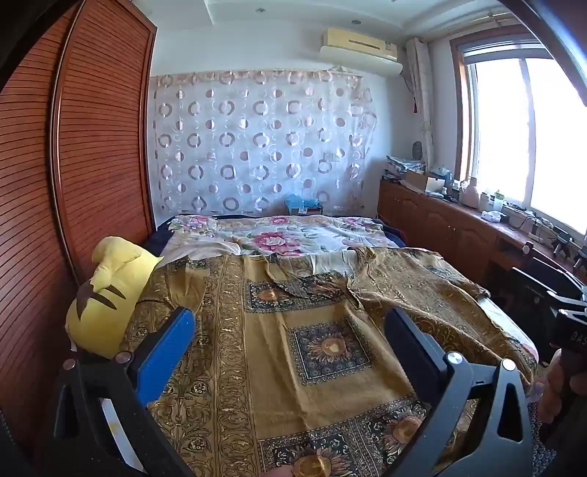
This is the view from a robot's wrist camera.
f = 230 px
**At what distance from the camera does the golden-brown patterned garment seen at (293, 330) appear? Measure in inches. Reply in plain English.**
Around 11.7 in.

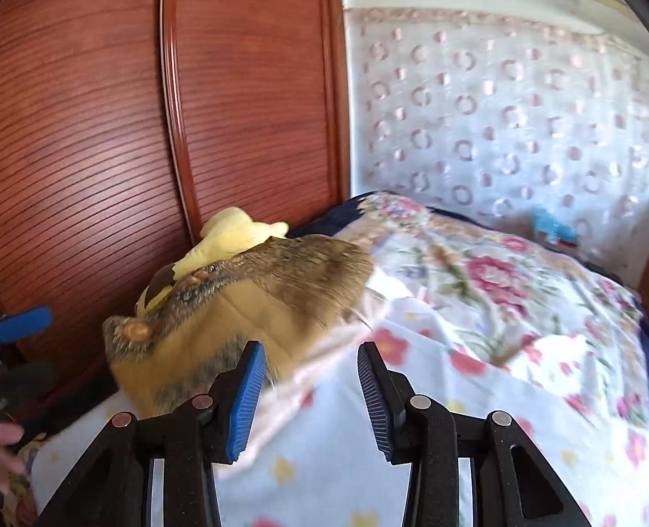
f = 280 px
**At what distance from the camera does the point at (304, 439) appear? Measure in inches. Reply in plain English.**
Around 6.3 in.

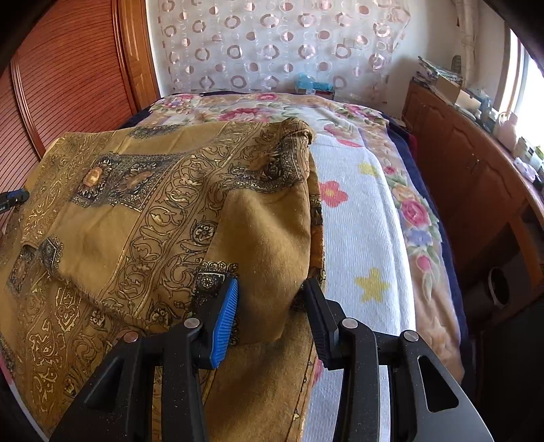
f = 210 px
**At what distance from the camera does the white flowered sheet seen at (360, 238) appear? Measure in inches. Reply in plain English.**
Around 6.4 in.

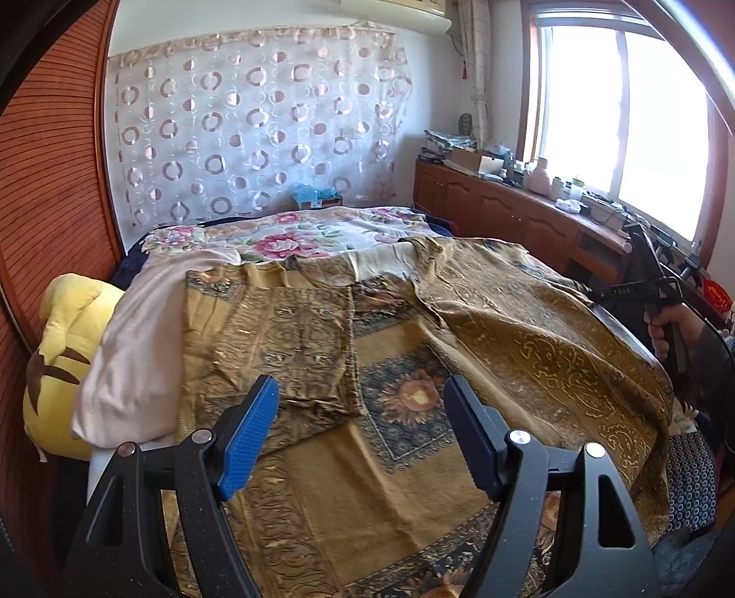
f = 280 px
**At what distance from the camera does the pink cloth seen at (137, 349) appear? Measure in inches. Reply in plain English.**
Around 8.3 in.

